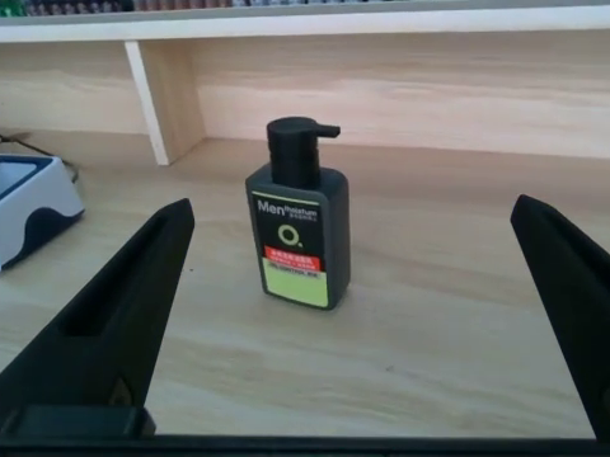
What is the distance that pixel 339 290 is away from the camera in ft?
0.990

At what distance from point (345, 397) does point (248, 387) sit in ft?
0.195

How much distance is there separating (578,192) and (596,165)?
3.06 inches

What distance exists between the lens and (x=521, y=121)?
48.3cm

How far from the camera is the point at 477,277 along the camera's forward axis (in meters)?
0.325

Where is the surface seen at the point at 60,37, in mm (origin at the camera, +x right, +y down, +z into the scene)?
(-293, -230, 510)

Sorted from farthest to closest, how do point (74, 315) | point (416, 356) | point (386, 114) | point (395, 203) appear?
point (386, 114) > point (395, 203) > point (416, 356) > point (74, 315)

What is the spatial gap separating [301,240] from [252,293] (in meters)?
0.078

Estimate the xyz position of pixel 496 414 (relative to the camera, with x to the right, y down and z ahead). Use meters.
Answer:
(0.108, 0.105, 0.227)

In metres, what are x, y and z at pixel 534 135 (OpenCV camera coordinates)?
(0.278, -0.113, 0.488)

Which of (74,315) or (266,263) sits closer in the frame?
(74,315)

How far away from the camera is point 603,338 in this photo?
3.06 inches

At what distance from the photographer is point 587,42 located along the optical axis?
41.5 cm

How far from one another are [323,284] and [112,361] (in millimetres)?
221

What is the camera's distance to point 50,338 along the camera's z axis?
0.075 m

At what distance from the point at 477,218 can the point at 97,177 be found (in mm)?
466

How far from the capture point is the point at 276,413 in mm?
240

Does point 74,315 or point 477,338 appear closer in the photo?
point 74,315

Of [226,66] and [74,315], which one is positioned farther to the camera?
[226,66]

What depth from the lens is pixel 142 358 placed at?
3.47 inches

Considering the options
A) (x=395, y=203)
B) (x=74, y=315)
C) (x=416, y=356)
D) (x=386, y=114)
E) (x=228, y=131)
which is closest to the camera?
(x=74, y=315)

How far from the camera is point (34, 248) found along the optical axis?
1.340ft

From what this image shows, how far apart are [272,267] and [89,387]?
234mm
